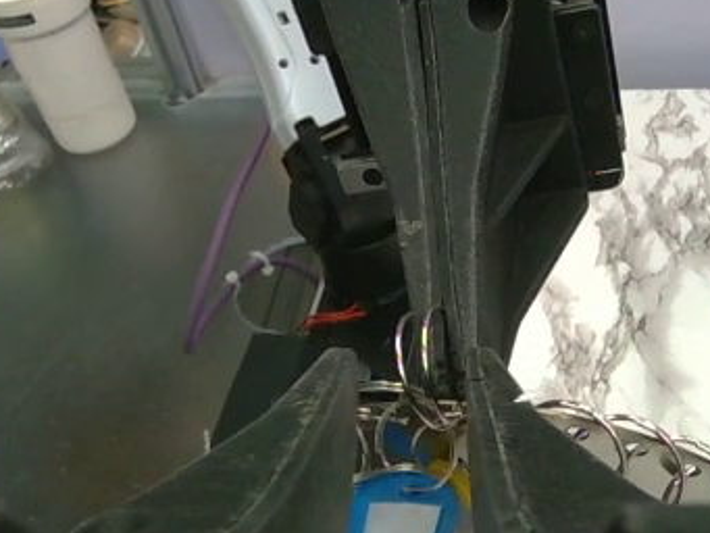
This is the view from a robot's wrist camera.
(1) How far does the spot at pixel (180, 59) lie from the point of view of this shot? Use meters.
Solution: 0.816 m
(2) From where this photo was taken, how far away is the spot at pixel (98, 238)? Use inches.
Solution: 27.4 in
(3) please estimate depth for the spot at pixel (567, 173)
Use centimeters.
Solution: 20.0 cm
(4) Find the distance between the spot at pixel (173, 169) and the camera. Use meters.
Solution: 0.748 m
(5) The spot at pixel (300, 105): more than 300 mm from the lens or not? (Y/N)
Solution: Y
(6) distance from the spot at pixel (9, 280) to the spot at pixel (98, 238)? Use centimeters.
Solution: 7.4 cm
